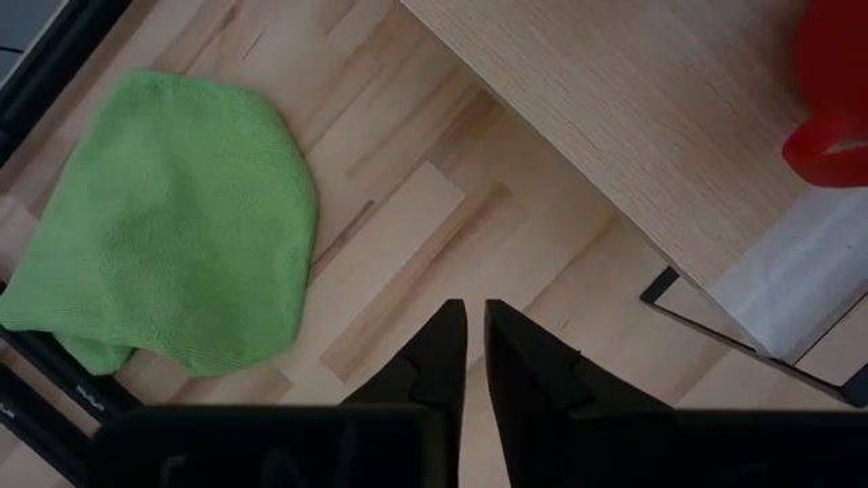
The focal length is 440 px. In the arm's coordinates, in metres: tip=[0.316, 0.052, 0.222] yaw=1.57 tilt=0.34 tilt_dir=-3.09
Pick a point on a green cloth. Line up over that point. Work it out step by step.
Green cloth: pixel (164, 266)
Spot straight below the gripper: (457, 270)
Offset right in the picture ≈ -0.208 m
Offset up in the picture ≈ 0.006 m
Picture right, in the arm's axes = (cos(yaw), sin(yaw)) = (cos(1.57), sin(1.57)) = (0.001, 1.000)
Picture up, in the arm's axes = (-sin(yaw), cos(yaw)) = (-1.000, 0.001)
Move = offset right · picture right + offset up · picture up = -0.208 · (0.001, 1.000) + 0.006 · (-1.000, 0.001) = (-0.006, -0.208) m
Target = tip + move = (0.316, 0.052) + (-0.006, -0.208) = (0.310, -0.156) m
Length of the move = √((-0.006)² + (-0.208)²) = 0.208 m
Lined up before the move (within 0.02 m)? 0.208 ≥ 0.02, so no
